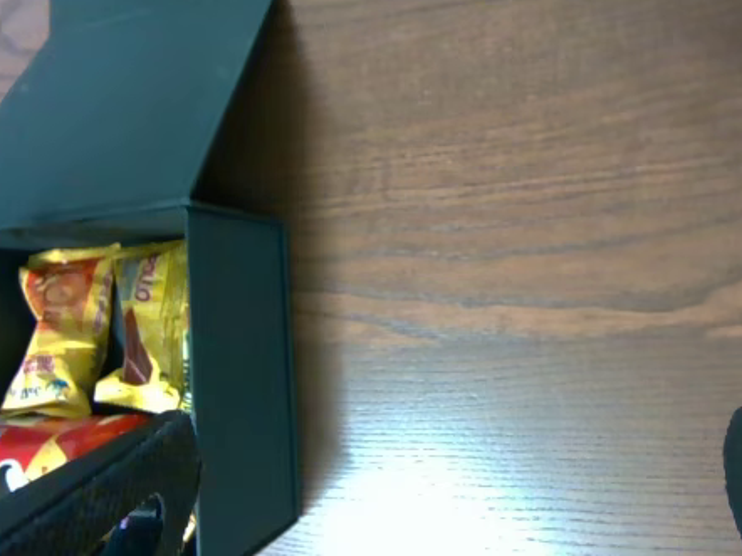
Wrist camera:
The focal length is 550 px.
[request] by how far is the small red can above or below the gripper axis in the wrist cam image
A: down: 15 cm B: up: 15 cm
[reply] A
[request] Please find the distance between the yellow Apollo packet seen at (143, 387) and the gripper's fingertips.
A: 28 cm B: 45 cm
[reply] A
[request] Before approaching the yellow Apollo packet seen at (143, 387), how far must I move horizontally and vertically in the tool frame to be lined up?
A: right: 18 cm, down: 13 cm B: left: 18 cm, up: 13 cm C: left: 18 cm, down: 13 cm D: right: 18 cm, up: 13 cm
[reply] C
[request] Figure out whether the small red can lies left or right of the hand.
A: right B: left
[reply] B
